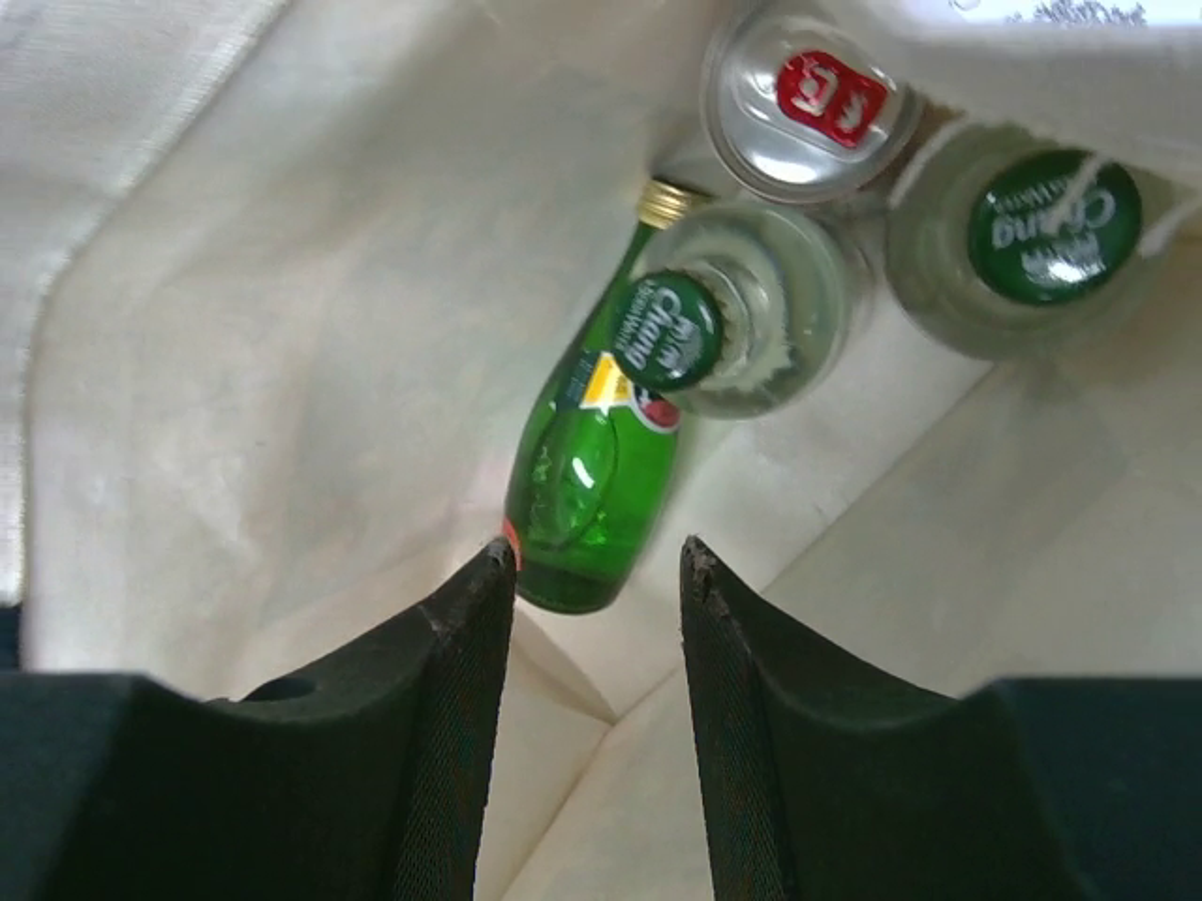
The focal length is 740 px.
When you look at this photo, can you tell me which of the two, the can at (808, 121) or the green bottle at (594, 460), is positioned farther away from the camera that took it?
The green bottle

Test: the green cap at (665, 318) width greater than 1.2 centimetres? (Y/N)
Y

